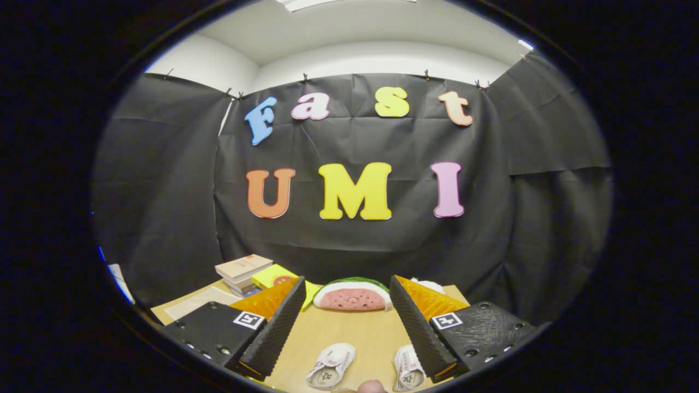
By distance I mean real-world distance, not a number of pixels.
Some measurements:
[INFO] pixel (450, 134) to pixel (392, 91) dist: 435 millimeters.
[INFO] viewer distance to pixel (323, 121): 857 millimeters.
[INFO] pixel (422, 117) camera range: 794 millimeters.
[INFO] distance from pixel (323, 121) to pixel (244, 226): 824 millimeters.
[INFO] d(pixel (422, 117), pixel (451, 188)): 453 millimeters.
